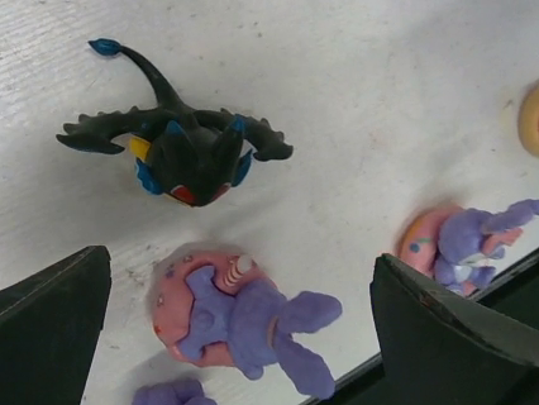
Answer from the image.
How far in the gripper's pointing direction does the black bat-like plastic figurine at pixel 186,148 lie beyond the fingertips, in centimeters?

Something like 4.9 cm.

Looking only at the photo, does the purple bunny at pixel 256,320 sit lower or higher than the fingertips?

The purple bunny at pixel 256,320 is lower in the photo.

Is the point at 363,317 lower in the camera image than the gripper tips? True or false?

True.

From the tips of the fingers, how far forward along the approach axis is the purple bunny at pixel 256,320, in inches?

0.6 in from the fingertips.

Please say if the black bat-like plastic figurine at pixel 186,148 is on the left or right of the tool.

The black bat-like plastic figurine at pixel 186,148? left.

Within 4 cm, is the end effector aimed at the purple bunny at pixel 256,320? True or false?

False

